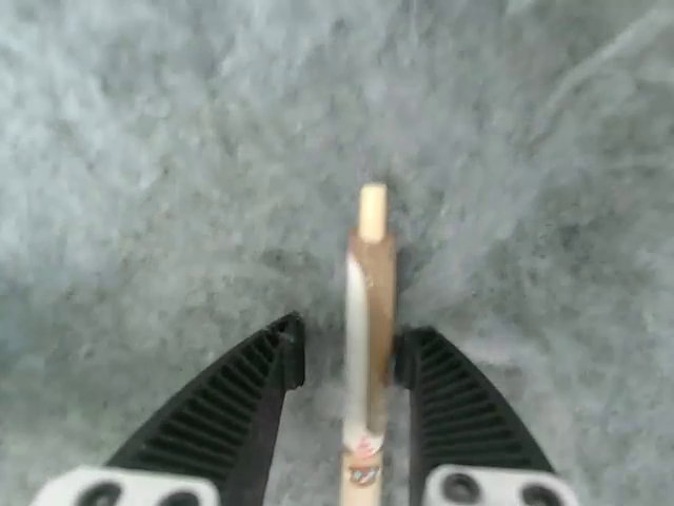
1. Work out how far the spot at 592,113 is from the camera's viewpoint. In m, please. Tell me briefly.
Estimated at 0.105 metres.
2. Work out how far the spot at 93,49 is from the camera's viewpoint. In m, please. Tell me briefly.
Estimated at 0.109 metres.
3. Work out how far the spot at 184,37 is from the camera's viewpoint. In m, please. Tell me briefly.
Estimated at 0.106 metres.
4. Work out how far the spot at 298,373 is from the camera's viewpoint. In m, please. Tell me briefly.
Estimated at 0.117 metres.
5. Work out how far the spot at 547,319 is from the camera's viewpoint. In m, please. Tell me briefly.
Estimated at 0.118 metres.
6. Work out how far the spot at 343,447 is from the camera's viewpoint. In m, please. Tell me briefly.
Estimated at 0.123 metres.
